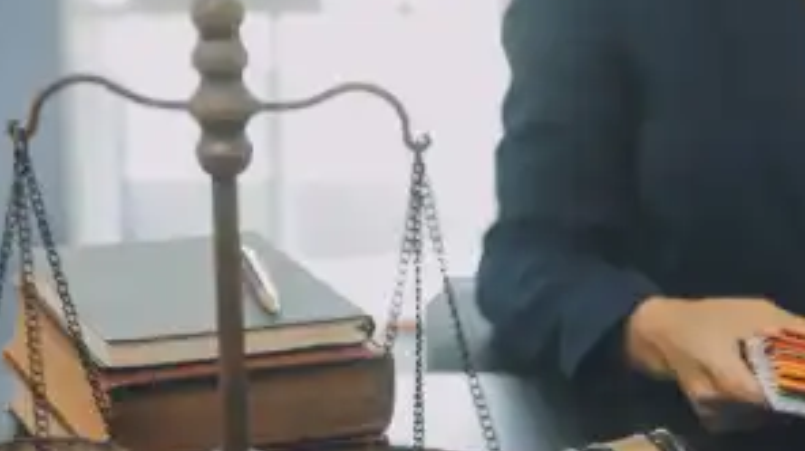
The z-distance from the camera to the green book cover near (186, 302) is 1.74 m.
